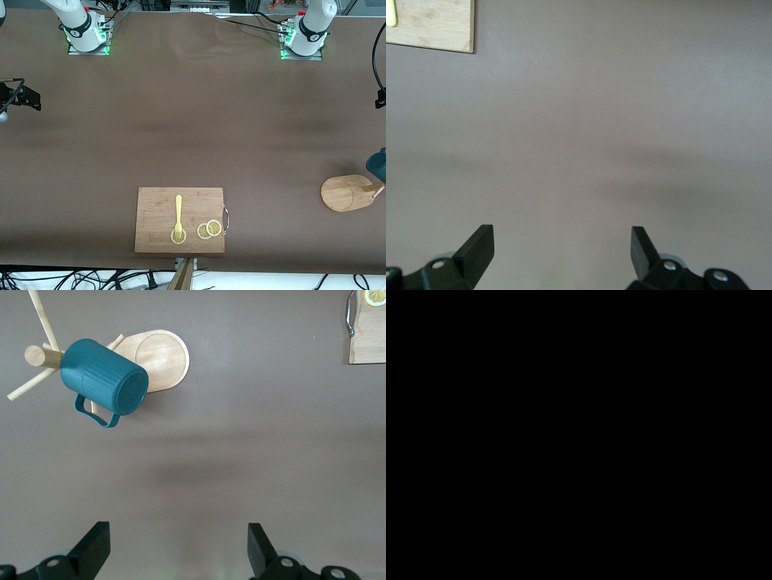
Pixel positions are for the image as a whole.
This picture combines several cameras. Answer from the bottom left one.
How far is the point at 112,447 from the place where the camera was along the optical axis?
59.8cm

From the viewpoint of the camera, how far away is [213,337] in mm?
543

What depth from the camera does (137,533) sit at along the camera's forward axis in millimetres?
654

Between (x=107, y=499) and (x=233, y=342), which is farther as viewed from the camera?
(x=107, y=499)

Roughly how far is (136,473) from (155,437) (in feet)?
0.366

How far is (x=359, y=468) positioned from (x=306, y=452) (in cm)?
15.6

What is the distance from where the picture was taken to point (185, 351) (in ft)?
1.751

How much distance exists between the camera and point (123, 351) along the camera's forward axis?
53.1 cm

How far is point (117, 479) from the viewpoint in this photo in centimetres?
61.8

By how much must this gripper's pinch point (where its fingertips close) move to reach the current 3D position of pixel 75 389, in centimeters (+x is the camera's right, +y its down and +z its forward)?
(-16.0, -13.1, 16.8)

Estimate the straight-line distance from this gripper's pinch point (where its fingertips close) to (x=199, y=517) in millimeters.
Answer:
507

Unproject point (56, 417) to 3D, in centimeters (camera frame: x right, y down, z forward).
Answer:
(-34.6, -5.0, 58.0)

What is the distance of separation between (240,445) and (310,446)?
0.599ft

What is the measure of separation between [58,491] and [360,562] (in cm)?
88.4

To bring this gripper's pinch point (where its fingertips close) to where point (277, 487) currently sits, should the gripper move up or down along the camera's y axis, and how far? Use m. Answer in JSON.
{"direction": "down", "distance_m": 0.071}

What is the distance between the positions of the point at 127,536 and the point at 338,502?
595mm

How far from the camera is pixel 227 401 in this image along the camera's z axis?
576mm

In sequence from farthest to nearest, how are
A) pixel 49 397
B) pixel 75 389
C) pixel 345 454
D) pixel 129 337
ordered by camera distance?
pixel 345 454 → pixel 49 397 → pixel 129 337 → pixel 75 389

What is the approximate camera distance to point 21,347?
21.36 inches

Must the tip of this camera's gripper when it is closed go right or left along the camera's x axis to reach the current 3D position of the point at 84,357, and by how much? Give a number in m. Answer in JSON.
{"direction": "left", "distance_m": 0.139}

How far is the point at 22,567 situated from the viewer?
674 millimetres

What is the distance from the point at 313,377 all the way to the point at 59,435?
2.126 ft

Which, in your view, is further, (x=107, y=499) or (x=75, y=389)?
(x=107, y=499)

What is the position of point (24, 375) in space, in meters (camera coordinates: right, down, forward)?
(-0.410, -0.149, 0.556)

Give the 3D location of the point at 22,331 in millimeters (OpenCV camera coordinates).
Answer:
(-398, -245, 535)

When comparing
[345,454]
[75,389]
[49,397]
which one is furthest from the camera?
[345,454]
